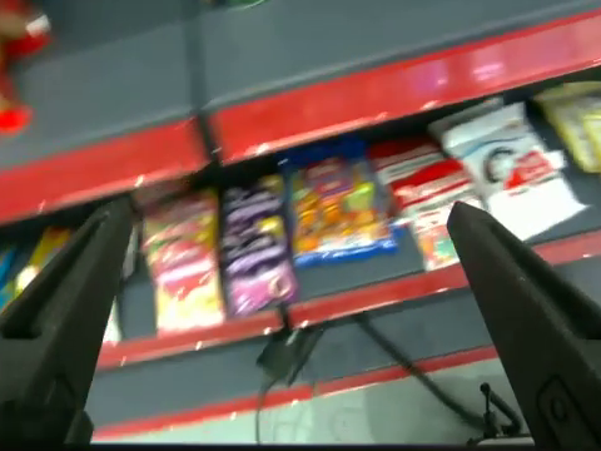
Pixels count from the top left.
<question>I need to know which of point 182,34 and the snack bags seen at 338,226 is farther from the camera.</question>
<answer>The snack bags seen at 338,226.</answer>
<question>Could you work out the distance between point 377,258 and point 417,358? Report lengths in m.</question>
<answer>0.434 m.</answer>
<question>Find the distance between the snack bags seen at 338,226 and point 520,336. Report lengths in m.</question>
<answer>0.587 m.</answer>
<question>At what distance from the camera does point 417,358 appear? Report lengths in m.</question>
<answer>0.984 m.</answer>
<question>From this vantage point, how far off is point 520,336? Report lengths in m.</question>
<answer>0.095 m.</answer>
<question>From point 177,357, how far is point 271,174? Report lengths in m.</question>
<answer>0.566 m.</answer>
